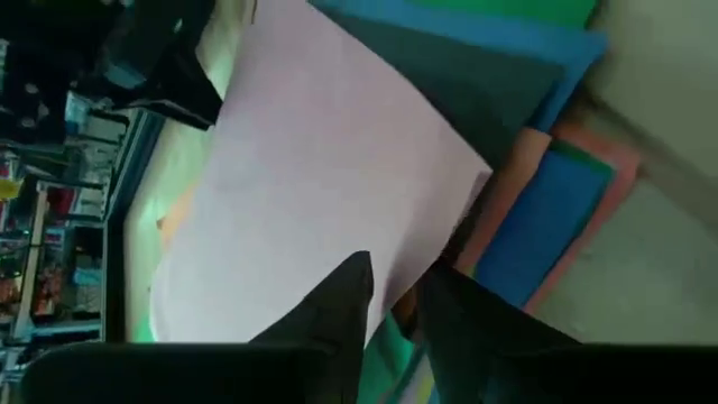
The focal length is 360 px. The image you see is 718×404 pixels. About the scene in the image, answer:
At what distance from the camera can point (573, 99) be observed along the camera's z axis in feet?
0.353

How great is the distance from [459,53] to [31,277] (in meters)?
3.923

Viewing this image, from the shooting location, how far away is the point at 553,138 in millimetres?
109

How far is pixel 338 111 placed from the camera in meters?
0.187

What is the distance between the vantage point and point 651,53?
9.6 cm

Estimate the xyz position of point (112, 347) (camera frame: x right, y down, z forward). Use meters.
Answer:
(-0.024, 0.014, 0.034)

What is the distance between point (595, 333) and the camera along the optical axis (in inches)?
3.73

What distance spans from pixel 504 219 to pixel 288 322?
0.077 m

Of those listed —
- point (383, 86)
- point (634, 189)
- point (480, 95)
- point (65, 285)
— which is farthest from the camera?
point (65, 285)

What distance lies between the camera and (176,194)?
1.221 ft

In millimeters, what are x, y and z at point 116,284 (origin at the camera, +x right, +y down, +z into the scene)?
(-327, 106, 480)

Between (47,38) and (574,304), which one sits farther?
(47,38)

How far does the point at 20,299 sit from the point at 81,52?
145.11 inches

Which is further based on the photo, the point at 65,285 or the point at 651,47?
the point at 65,285

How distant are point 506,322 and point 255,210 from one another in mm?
195

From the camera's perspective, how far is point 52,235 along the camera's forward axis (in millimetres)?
3112

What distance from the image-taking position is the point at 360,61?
0.180 metres

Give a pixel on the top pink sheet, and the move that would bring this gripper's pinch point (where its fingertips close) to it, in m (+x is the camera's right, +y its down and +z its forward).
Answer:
[314, 178], offset (-0.035, -0.033, 0.083)
